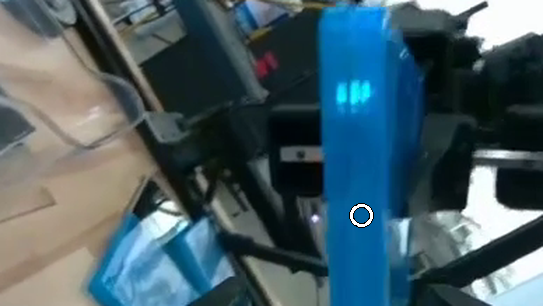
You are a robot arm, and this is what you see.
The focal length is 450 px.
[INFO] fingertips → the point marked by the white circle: 26 millimeters
